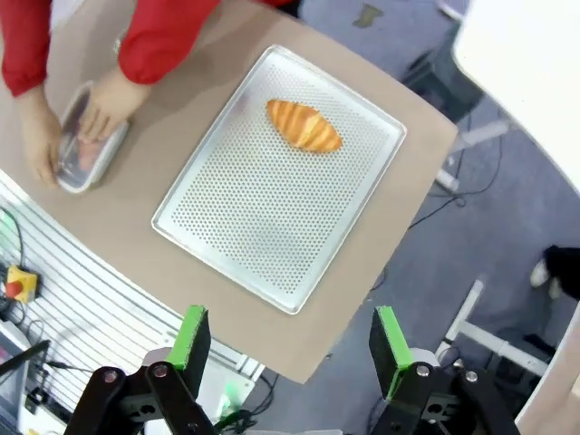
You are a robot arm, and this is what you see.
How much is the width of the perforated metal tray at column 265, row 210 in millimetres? 309 mm
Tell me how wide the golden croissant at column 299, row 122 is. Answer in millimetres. 70 mm
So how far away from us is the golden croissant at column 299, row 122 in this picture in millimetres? 531 mm
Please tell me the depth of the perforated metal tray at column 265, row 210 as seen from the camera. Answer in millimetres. 573 mm
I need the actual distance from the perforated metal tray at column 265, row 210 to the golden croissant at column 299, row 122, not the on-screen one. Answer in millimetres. 163 mm
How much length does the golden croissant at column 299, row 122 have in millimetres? 128 mm
